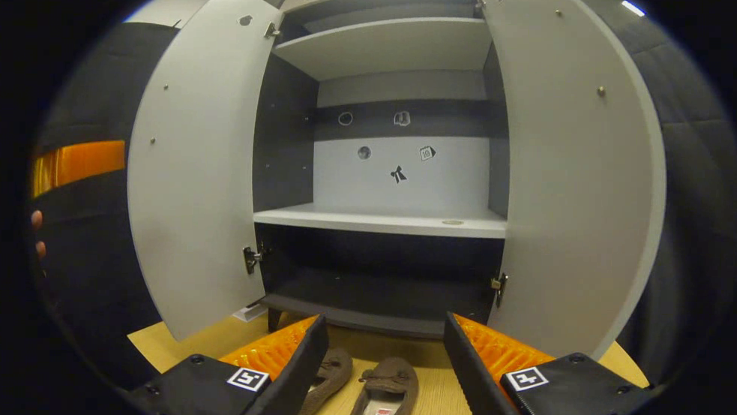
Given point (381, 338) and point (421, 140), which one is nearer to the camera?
point (381, 338)

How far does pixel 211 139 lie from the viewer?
32.4 cm

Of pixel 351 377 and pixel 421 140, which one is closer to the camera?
pixel 351 377

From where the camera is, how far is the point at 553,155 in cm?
17.5

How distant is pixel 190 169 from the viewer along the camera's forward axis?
11.43 inches

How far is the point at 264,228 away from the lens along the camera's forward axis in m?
0.46

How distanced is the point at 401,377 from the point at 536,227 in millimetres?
312

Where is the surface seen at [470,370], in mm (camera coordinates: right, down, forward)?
(45, 84, 78)

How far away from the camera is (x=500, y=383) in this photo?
5.7cm

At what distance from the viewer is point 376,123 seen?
24.11 inches

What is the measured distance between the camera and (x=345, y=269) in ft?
2.00

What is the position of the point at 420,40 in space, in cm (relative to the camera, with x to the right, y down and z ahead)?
(10.5, -42.4, 40.0)

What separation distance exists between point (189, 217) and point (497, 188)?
22.61 inches

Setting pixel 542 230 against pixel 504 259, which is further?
pixel 504 259

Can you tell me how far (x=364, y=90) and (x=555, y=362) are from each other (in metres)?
0.72

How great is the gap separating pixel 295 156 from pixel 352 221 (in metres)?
0.32

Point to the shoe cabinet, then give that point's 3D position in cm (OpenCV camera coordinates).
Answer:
[385,223], at (2.6, 2.7, 35.5)

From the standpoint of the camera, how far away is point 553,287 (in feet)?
0.52
